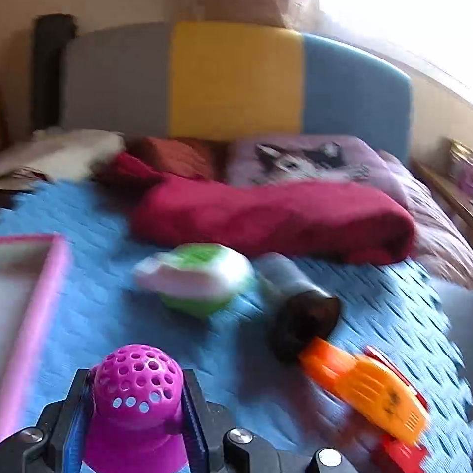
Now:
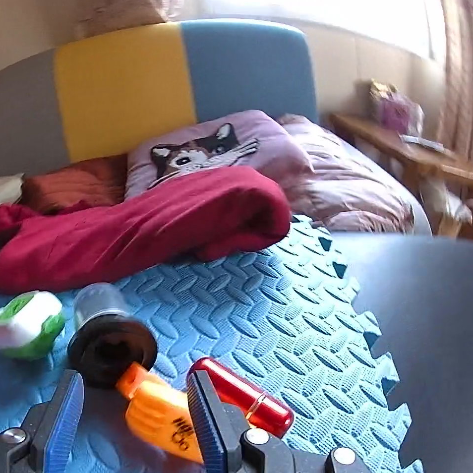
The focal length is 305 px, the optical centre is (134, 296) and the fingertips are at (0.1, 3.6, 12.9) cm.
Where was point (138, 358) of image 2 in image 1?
[323, 337]
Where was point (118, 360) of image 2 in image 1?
[307, 334]
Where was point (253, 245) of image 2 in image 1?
[380, 262]
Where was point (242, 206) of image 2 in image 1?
[387, 225]
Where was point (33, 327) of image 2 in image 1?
[231, 281]
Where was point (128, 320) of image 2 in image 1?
[332, 299]
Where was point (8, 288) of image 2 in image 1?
[155, 236]
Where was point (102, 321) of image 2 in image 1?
[316, 293]
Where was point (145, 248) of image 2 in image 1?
[303, 236]
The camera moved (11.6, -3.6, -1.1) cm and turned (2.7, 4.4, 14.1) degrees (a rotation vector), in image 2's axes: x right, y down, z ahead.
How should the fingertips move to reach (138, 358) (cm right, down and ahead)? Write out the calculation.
Same point in image 1: (323, 337)
Lens distortion: too large to triangulate
Estimated depth ~ 19.7 cm
Right of the camera = (x - centre x) * depth / focal length = (138 - 134) * 19.7 / 305 = 0.3 cm
Down from the camera = (y - centre y) * depth / focal length = (358 - 296) * 19.7 / 305 = 4.0 cm
From the fingertips = (right, down, depth) - fingertips = (0.3, 4.0, 19.7) - (0.1, 3.6, 12.9) = (0.2, 0.4, 6.8) cm
Between the fingers? no
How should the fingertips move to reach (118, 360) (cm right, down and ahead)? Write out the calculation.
Same point in image 1: (307, 334)
Lens distortion: too large to triangulate
Estimated depth ~ 19.7 cm
Right of the camera = (x - centre x) * depth / focal length = (118 - 134) * 19.7 / 305 = -1.0 cm
Down from the camera = (y - centre y) * depth / focal length = (360 - 296) * 19.7 / 305 = 4.1 cm
From the fingertips = (right, down, depth) - fingertips = (-1.0, 4.1, 19.7) - (0.1, 3.6, 12.9) = (-1.1, 0.5, 6.8) cm
Between the fingers? no
